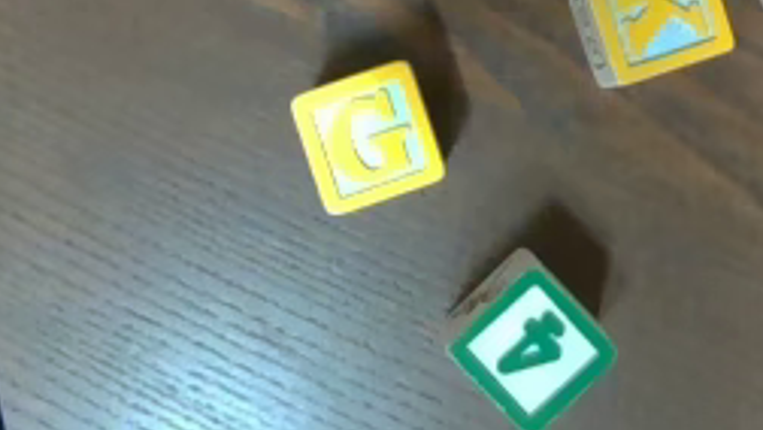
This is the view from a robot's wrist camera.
Is the green-edged block at 534,355 wider than what fits between fingers that open to 7 cm? (yes/no) Answer: no
If we moved the green-edged block at 534,355 instead of the camera, which way sideways would it need to go to be horizontally centred in the photo? Answer: left
Considering the gripper fingers open to 5 cm, is the yellow block at 367,134 narrow enough to fit between them? (yes/no) Answer: yes
